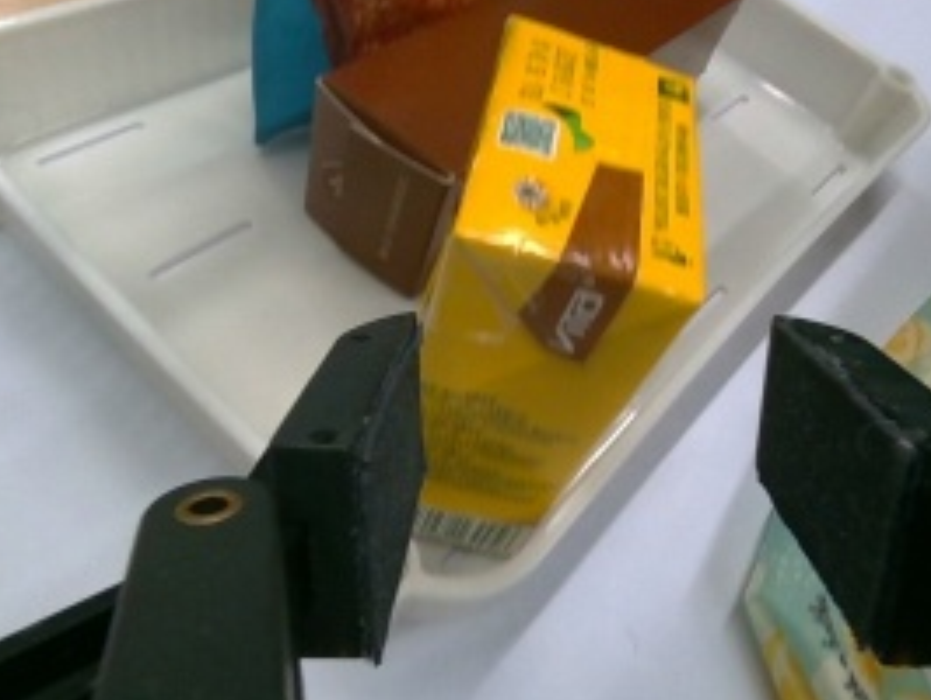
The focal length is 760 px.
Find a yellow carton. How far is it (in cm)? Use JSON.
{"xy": [565, 274], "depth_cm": 11.3}
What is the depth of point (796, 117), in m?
0.357
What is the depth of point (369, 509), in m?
0.077
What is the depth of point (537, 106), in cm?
13.0
